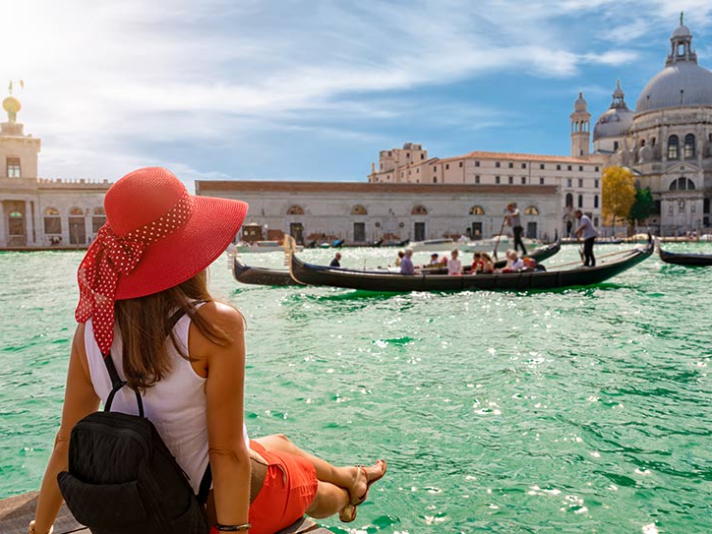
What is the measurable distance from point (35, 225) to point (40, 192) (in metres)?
2.61

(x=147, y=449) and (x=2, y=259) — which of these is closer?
(x=147, y=449)

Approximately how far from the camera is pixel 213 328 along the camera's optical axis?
4.92 ft

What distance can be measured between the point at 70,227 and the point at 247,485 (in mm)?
51372

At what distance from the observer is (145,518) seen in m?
1.45

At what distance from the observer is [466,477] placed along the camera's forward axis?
13.8 ft

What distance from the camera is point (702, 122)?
6777 centimetres

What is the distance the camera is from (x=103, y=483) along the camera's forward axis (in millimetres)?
1427

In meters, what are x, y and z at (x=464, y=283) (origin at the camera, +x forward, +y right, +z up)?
(15.16, 2.77, -0.43)

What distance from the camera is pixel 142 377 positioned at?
4.99ft

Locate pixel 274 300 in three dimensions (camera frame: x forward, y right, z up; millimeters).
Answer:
(14465, -1940, -803)

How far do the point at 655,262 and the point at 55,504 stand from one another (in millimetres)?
31780

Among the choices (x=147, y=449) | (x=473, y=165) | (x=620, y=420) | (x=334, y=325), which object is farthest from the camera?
(x=473, y=165)

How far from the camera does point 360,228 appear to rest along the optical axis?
49817 mm

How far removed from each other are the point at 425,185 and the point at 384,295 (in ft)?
119

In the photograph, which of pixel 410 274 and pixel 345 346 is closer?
pixel 345 346

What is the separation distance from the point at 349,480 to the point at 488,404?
3794mm

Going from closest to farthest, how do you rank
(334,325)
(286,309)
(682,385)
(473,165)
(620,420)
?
(620,420) < (682,385) < (334,325) < (286,309) < (473,165)

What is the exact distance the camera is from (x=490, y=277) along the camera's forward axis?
49.6 feet

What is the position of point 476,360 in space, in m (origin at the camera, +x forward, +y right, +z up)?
(7.68, 1.56, -1.21)

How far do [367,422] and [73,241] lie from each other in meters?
48.0

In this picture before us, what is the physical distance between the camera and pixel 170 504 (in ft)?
4.85

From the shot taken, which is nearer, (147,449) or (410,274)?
(147,449)
